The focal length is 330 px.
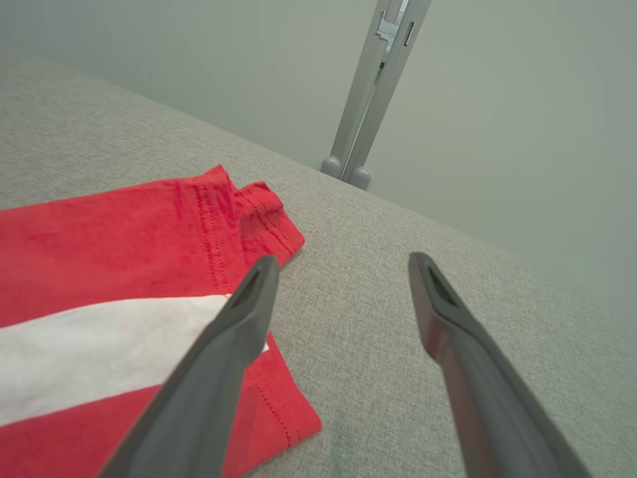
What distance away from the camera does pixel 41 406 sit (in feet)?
0.365

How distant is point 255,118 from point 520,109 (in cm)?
49.1

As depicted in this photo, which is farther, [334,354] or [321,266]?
[321,266]

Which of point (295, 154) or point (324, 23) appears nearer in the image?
point (324, 23)

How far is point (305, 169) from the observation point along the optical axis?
36.3cm

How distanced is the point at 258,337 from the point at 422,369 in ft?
0.484

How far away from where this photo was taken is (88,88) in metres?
0.350

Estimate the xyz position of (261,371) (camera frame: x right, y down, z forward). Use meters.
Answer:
(-0.028, 0.065, 0.159)

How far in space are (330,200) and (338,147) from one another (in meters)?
0.374

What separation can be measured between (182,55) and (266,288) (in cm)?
71.2

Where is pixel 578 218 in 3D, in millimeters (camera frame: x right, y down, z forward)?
(495, -39, 593)

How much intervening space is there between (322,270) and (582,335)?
0.244 meters

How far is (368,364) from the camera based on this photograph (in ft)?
0.624

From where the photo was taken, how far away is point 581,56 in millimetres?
458

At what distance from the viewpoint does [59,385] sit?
0.381 ft

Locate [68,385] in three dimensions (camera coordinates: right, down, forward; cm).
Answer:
(-9.0, 5.3, 11.7)

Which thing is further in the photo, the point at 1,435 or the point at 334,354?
the point at 334,354

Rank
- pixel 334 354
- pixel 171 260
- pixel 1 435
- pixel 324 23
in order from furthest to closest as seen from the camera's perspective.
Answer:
1. pixel 324 23
2. pixel 334 354
3. pixel 171 260
4. pixel 1 435

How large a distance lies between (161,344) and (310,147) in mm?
588

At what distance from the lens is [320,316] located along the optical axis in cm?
20.5

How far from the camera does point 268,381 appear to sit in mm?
157

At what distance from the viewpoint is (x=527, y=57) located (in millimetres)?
483

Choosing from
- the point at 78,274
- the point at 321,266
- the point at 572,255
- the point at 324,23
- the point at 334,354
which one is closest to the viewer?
the point at 78,274
